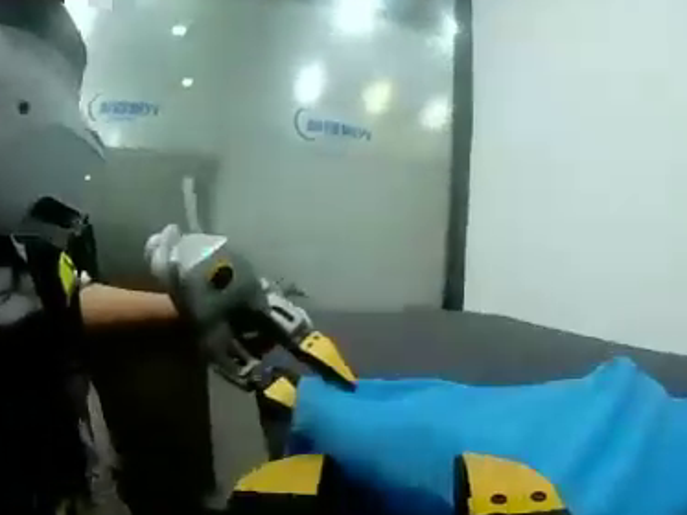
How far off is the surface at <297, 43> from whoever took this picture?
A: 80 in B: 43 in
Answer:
B
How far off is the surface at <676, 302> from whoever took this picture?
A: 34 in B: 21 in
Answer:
B
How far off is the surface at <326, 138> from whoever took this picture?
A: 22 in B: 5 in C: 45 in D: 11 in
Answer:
C
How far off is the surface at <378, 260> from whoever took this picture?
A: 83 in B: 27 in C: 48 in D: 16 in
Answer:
C
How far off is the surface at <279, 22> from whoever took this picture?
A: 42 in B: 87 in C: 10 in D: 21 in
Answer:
A
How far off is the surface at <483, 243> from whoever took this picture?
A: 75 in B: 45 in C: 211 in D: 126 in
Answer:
B
